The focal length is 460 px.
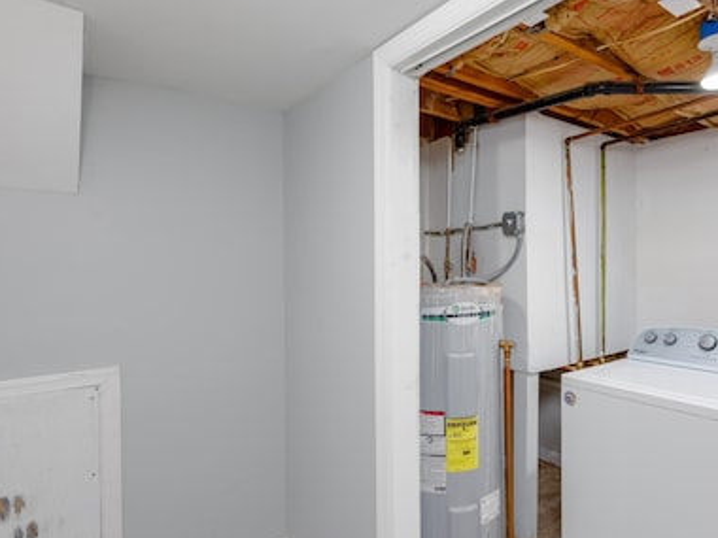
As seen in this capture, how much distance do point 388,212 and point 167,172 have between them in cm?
106

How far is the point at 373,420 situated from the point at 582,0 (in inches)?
58.5

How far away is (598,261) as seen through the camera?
7.95 feet

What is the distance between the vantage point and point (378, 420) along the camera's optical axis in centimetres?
157

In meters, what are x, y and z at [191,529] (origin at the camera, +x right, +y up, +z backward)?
(-0.68, -1.11, -2.10)

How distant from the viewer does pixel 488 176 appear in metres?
2.36

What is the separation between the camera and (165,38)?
5.36 feet

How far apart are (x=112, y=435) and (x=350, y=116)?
5.00 ft

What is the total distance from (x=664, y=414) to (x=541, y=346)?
0.80 metres

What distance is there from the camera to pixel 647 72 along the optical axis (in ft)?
5.48

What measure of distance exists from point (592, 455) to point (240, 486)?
154 centimetres

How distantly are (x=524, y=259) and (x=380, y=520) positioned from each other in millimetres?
1305

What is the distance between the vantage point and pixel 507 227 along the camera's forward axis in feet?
7.25

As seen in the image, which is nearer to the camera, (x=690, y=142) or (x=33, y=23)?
(x=33, y=23)

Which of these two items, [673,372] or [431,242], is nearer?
[673,372]

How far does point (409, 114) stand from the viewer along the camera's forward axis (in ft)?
5.07

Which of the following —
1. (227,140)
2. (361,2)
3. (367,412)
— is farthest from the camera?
(227,140)

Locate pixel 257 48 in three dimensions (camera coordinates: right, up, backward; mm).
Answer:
(-325, 757, -1644)

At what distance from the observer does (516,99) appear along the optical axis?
6.88 ft

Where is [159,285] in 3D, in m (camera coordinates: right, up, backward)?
(-0.79, -0.07, -2.06)

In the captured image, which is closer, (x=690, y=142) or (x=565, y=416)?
(x=565, y=416)

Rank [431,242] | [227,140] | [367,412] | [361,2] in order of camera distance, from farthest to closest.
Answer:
[431,242]
[227,140]
[367,412]
[361,2]

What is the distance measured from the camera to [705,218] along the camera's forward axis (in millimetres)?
2271
